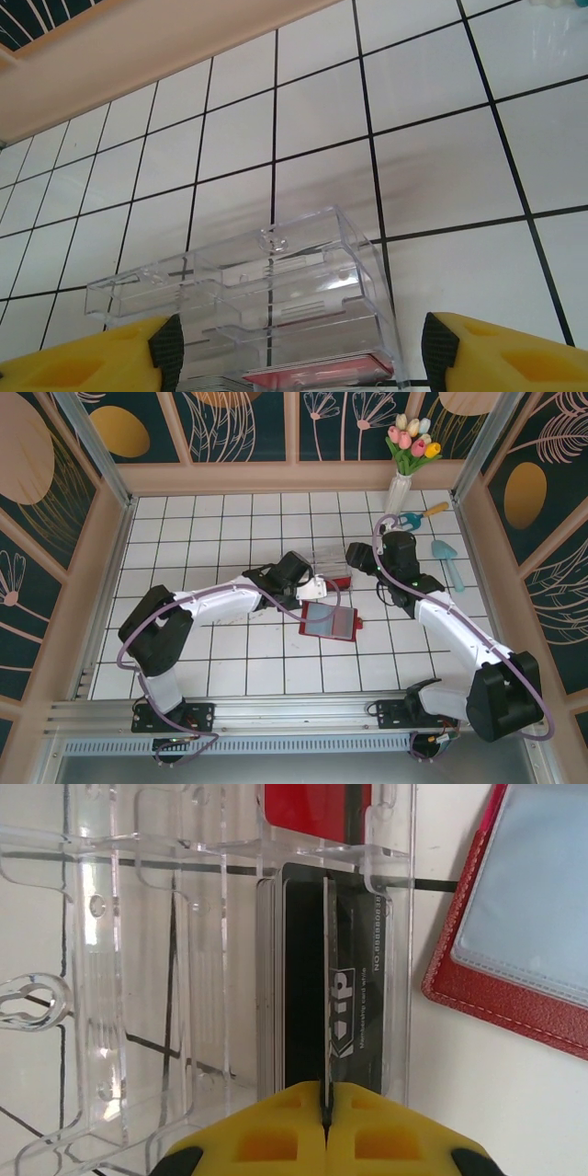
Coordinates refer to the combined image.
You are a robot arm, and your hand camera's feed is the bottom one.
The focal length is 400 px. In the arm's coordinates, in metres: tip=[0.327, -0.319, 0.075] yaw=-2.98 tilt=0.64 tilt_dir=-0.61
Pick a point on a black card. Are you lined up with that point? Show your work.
Black card: pixel (354, 1017)
Going straight down, the gripper lands at: (405, 1044)
Offset right in the image ≈ -0.009 m
Offset up in the image ≈ 0.014 m
Image right, in the arm's axes = (cos(yaw), sin(yaw)) = (cos(-2.98), sin(-2.98)) = (-0.987, -0.161)
Image up, in the arm's axes = (-sin(yaw), cos(yaw)) = (0.161, -0.987)
Move = offset right · image right + offset up · image up = -0.009 · (-0.987, -0.161) + 0.014 · (0.161, -0.987) = (0.011, -0.012) m
New position = tip + move = (0.327, -0.319) + (0.011, -0.012) = (0.338, -0.331) m
Length of the move = √(0.011² + (-0.012)²) = 0.016 m
Lined up (within 0.02 m)? 0.016 < 0.02, so yes
